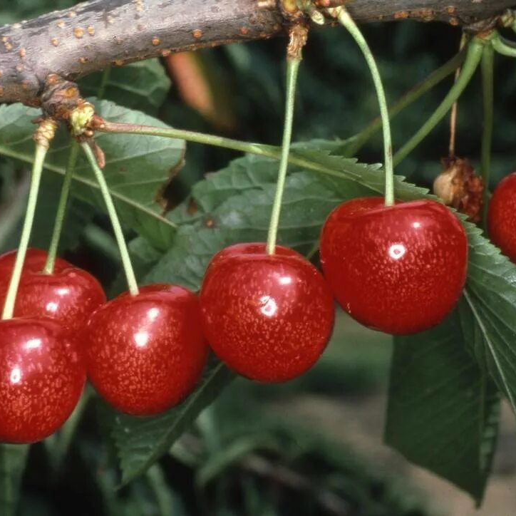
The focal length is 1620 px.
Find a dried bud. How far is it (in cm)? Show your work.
Position in the image: (460, 187)
Edge pixels: (443, 158), (479, 220)
Apparent size = sqrt((479 - 443)^2 + (220 - 158)^2) = 72 px
Physical size: about 1.2 cm
Depth = focal length * physical size / apparent size = 1620 * 1.2 / 72 = 27.0 cm
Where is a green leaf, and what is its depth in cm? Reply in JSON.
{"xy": [514, 347], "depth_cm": 25.1}
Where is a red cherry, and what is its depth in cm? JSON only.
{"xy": [3, 378], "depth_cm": 23.6}
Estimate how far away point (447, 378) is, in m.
0.31
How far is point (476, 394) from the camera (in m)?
0.31
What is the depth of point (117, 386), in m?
0.24
